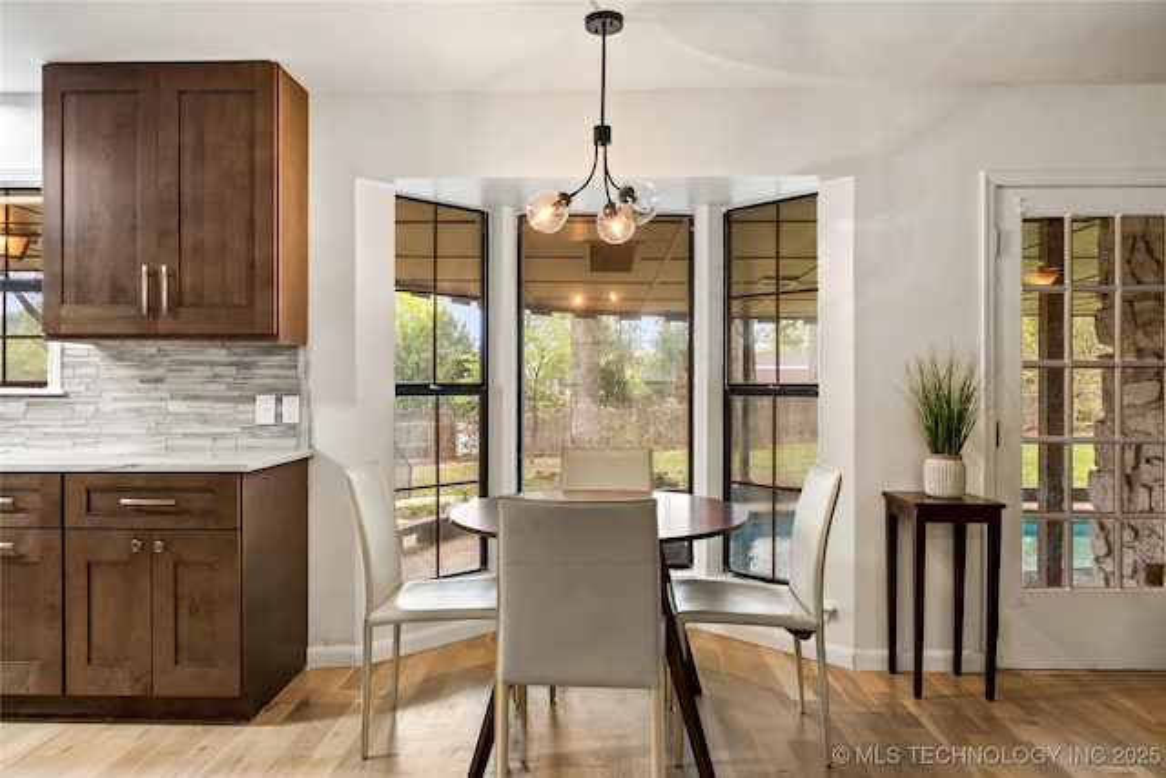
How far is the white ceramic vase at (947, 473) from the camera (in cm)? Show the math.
Opposite edges: (943, 455), (943, 498)
Physical size ≈ 17.3 cm
Apparent size = 498 - 455 = 43 px
Focal length ≈ 780 px
Depth = focal length × physical size / apparent size = 780 × 17.3 / 43 = 313.8 cm
